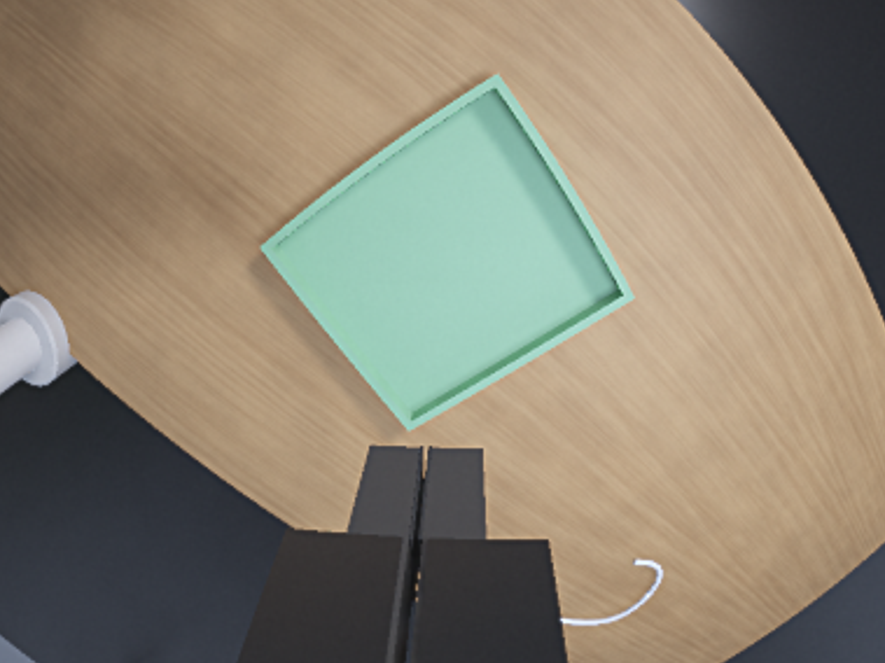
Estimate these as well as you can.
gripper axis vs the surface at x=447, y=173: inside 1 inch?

no

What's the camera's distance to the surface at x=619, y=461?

15.4 inches

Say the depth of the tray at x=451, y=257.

12.6 inches

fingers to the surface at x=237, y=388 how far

12.0 inches

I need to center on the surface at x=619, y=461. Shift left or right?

right

